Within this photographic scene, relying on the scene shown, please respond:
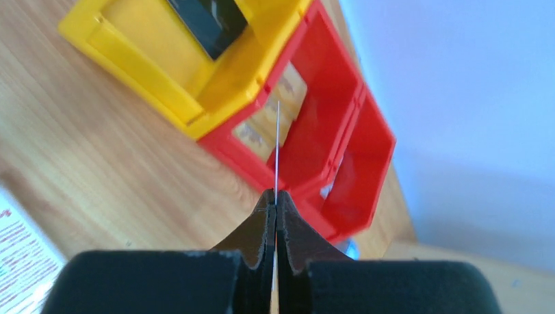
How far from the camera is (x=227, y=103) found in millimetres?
238

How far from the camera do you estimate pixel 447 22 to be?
0.42 metres

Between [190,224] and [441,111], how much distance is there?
45.1 centimetres

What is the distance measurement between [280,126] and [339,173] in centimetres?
13.8

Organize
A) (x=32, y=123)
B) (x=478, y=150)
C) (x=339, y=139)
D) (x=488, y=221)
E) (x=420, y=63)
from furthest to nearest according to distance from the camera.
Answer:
(x=488, y=221)
(x=478, y=150)
(x=420, y=63)
(x=339, y=139)
(x=32, y=123)

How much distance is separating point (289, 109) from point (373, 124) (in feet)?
0.39

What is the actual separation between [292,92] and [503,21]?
0.29 m

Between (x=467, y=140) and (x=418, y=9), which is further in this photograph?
(x=467, y=140)

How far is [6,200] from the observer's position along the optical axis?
169 millimetres

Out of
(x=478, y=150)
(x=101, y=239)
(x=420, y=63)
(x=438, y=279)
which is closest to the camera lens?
(x=438, y=279)

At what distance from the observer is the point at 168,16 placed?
263 millimetres

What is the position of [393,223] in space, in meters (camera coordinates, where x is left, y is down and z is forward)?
(-0.244, 0.140, 0.617)

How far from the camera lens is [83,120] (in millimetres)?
219

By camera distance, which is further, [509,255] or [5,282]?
[509,255]

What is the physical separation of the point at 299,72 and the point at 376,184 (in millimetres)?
182

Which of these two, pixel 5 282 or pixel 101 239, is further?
pixel 101 239

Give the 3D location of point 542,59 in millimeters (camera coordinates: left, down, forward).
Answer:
(-346, -128, 384)

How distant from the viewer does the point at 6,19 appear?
18.9cm

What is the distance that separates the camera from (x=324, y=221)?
362mm

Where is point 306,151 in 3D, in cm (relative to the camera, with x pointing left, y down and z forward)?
(-3.2, -0.6, 33.5)

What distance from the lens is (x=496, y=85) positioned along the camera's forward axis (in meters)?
0.43

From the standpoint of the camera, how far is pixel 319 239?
0.09 m
